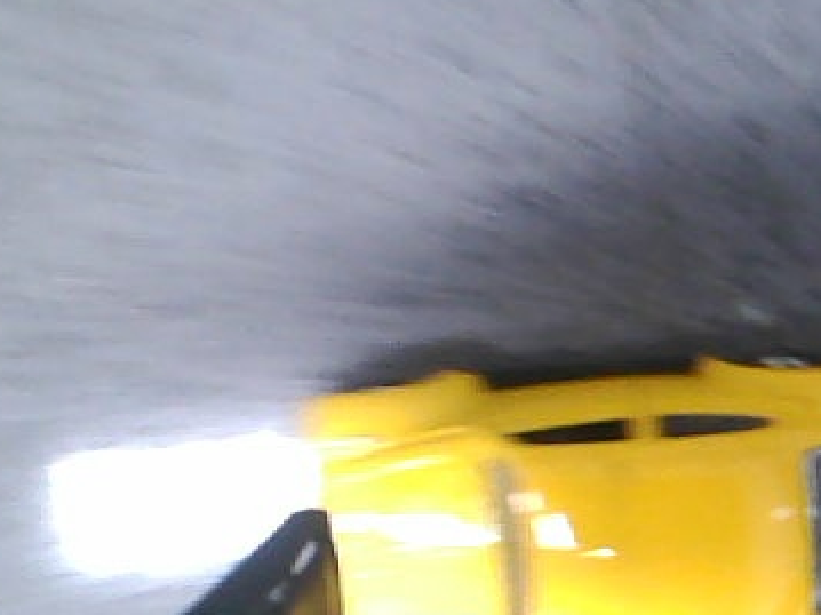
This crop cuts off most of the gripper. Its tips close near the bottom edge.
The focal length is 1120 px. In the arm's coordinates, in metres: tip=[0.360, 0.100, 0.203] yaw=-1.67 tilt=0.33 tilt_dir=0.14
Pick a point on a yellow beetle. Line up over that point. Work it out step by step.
Yellow beetle: at (620, 520)
Spot straight below the gripper: (634, 478)
Offset right in the picture ≈ -0.002 m
Offset up in the picture ≈ -0.006 m
Picture right, in the arm's axes = (cos(yaw), sin(yaw)) = (cos(-1.67), sin(-1.67)) = (-0.099, -0.995)
Picture up, in the arm's axes = (-sin(yaw), cos(yaw)) = (0.995, -0.099)
Move = offset right · picture right + offset up · picture up = -0.002 · (-0.099, -0.995) + (-0.006) · (0.995, -0.099) = (-0.006, 0.003) m
Goal = tip + move = (0.360, 0.100) + (-0.006, 0.003) = (0.354, 0.103) m
Length of the move = √((-0.006)² + 0.003²) = 0.007 m
Lined up before the move (within 0.02 m)? 0.007 < 0.02, so yes
